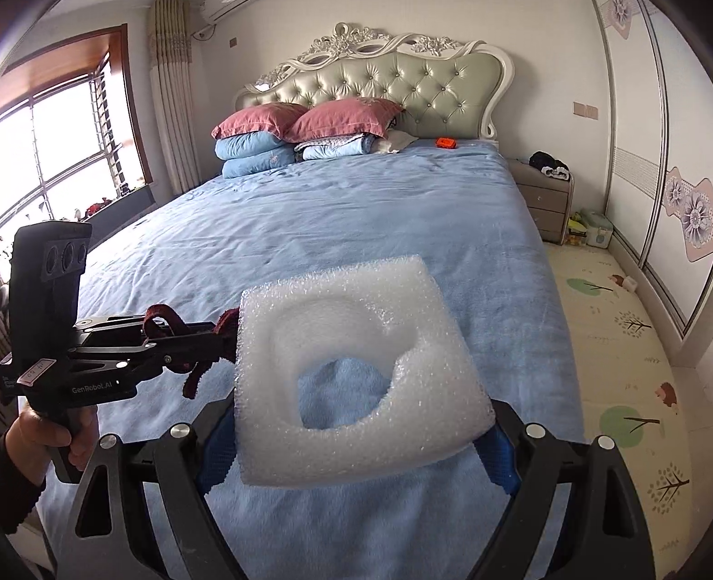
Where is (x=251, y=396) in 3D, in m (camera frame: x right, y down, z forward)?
(-0.037, 0.037, 0.088)

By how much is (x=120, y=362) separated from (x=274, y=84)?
2.342 meters

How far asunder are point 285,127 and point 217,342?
1.644 meters

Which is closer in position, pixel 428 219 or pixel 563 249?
pixel 428 219

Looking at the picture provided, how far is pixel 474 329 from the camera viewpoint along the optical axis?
27.3 centimetres

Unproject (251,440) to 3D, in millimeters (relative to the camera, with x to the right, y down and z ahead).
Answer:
(-34, 48, 75)

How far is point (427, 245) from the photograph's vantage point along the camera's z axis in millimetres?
428

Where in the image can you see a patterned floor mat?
(621, 350)

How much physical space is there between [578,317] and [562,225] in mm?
711

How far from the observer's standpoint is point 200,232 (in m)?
0.694

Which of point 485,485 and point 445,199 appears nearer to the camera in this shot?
point 485,485

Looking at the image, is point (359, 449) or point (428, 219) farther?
point (428, 219)

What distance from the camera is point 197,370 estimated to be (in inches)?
6.05

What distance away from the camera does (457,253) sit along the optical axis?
398 mm

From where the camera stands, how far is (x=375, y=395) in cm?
22.2

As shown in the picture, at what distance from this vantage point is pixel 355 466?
70 mm

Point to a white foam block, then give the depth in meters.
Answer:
(357, 372), 0.245 meters

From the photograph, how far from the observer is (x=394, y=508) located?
5.58 inches

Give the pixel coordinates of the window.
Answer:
[52,149]

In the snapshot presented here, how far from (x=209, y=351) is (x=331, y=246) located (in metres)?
0.335
